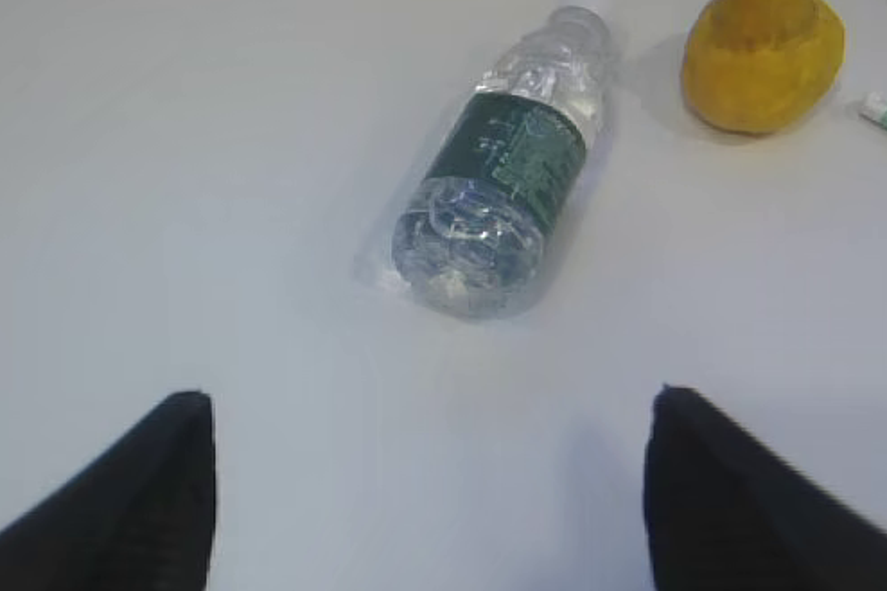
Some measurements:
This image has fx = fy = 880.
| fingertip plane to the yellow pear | 287 millimetres |
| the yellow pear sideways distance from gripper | Right: 148 millimetres |
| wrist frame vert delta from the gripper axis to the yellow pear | Up: 3 millimetres |
